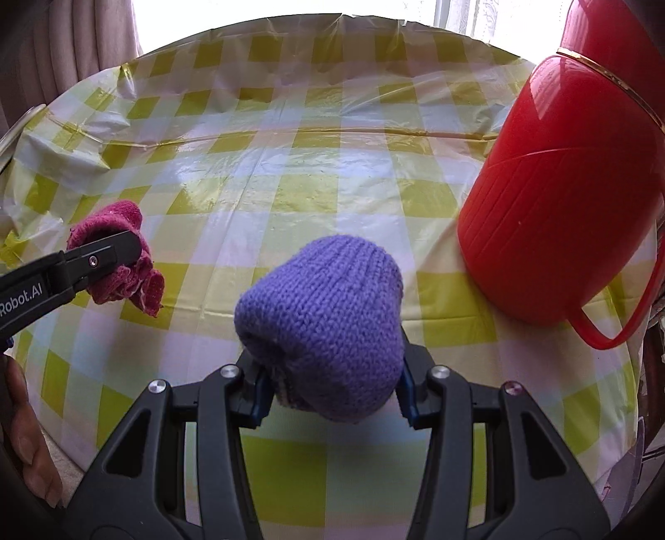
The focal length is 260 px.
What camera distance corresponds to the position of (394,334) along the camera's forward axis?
81mm

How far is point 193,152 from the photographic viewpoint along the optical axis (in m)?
0.277

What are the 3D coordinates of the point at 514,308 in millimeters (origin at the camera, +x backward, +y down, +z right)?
(-140, 34, 120)

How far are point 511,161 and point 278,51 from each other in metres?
0.410

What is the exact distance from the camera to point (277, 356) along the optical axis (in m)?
0.075

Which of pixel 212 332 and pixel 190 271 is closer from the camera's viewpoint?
pixel 212 332

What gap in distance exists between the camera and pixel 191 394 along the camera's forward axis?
0.220 ft

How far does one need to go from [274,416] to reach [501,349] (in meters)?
0.147

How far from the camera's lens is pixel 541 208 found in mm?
98

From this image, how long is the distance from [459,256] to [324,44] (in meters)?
0.398

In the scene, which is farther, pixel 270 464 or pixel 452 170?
pixel 452 170

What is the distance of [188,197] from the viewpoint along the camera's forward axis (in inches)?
8.72

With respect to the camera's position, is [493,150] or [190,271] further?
[190,271]

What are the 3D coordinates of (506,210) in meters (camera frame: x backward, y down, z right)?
(-0.123, -0.027, 0.098)

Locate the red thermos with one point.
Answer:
(552,178)

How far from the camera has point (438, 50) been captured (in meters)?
0.297

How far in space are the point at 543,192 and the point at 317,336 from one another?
0.125 m

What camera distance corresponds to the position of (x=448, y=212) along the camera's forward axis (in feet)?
0.692
